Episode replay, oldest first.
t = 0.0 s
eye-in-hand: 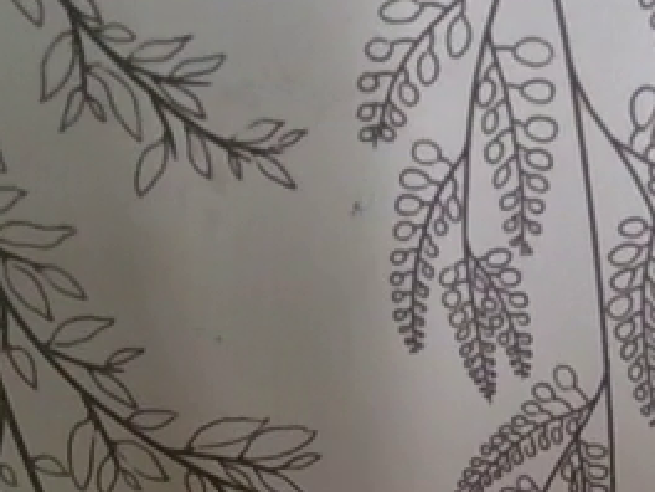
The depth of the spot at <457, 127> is 0.083m.
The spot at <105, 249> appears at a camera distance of 0.090m.
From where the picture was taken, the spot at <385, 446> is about 0.087m away.
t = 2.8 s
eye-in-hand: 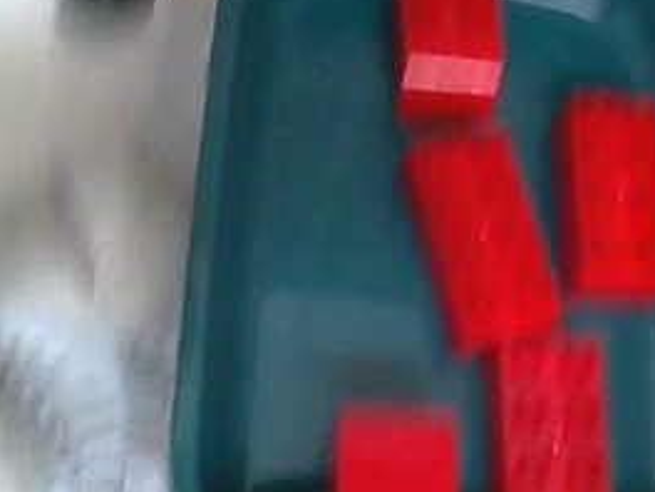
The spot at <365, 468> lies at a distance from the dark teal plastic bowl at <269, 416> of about 0.043m.
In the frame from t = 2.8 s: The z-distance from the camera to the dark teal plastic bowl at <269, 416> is 0.281m.
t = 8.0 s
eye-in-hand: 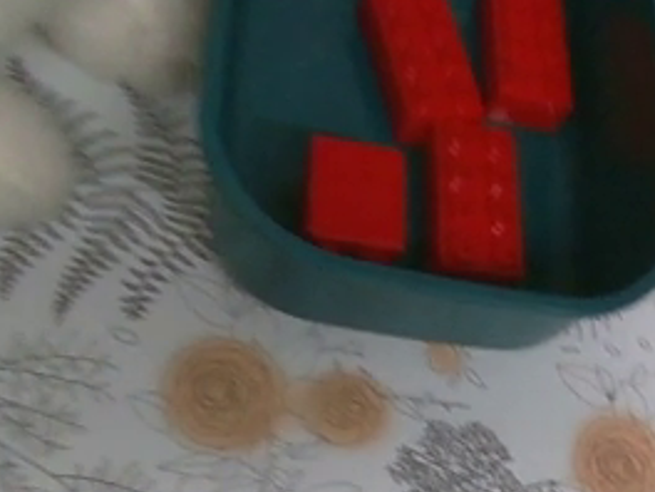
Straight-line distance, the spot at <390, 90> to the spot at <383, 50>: 0.016m.
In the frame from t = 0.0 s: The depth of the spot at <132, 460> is 0.092m.
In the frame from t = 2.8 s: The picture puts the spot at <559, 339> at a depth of 0.281m.
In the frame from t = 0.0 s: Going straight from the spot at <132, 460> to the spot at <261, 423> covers 0.013m.
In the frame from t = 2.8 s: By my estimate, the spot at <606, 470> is 0.267m from the camera.
